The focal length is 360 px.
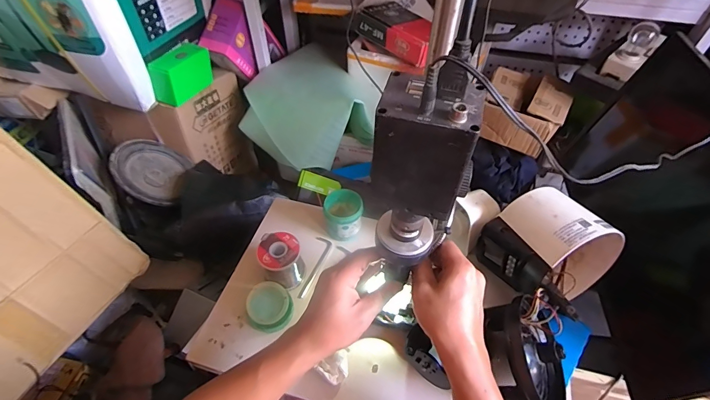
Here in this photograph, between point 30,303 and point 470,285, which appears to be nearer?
point 470,285

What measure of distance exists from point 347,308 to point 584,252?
0.38m

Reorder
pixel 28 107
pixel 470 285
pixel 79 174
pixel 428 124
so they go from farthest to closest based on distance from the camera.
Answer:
pixel 28 107 → pixel 79 174 → pixel 470 285 → pixel 428 124

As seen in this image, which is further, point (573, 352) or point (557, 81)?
point (557, 81)

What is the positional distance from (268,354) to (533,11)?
0.95 meters

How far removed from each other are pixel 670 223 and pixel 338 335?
1.15 meters

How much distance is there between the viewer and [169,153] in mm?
990

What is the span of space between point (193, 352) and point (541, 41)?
1.35 metres

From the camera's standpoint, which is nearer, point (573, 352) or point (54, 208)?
point (573, 352)

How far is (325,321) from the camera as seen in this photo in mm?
378

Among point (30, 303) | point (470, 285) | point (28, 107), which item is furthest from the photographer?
point (28, 107)

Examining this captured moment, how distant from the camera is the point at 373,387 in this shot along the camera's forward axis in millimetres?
469

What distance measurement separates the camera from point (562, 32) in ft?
3.90

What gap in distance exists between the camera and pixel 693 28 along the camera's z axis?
920 millimetres

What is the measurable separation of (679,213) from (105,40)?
1532 mm

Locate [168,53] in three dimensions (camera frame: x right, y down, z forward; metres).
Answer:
(-0.457, -0.358, 0.882)

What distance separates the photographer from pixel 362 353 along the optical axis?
0.49 m

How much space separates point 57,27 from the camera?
2.376 feet

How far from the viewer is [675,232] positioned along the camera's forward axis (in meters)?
1.03

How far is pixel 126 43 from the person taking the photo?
2.535 feet

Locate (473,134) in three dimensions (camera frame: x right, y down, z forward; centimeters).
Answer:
(7.1, -3.9, 21.6)

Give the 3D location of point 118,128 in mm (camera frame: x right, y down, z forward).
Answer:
(-688, -209, 1046)

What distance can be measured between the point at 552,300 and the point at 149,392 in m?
0.75
